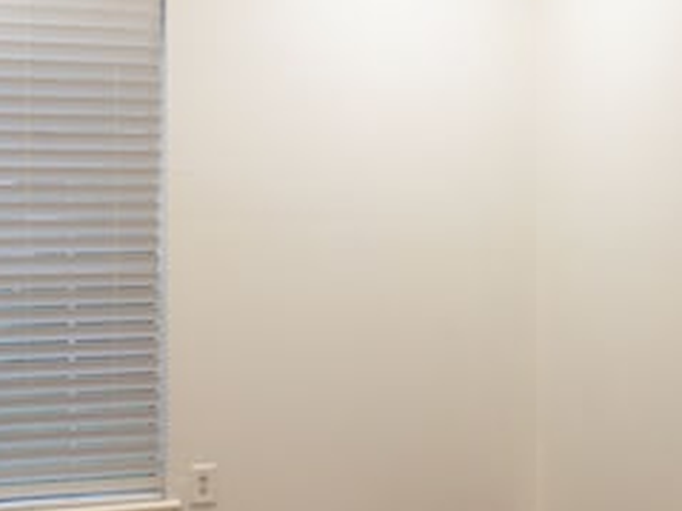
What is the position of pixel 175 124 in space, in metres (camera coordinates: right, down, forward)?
(-0.60, -0.48, 4.03)

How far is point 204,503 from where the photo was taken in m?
4.15

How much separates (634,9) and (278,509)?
2.24 m

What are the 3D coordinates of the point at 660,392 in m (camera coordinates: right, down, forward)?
(1.09, 0.46, 3.87)

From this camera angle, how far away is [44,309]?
3965 mm

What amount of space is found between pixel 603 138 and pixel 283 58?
1.22m

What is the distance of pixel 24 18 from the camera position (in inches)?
153

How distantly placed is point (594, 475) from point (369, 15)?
75.8 inches

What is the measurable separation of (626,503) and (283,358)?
1334 millimetres

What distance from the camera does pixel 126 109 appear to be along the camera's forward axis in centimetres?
401

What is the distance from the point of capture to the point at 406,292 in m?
4.36

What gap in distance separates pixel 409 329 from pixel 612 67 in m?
1.25

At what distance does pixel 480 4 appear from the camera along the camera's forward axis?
4396mm

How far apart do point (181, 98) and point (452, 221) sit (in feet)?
3.83

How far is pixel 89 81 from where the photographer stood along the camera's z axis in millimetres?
3964

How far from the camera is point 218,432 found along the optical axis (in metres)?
4.15

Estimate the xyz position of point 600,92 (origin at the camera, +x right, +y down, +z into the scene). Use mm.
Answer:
(963, -606, 4127)

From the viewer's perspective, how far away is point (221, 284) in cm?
412
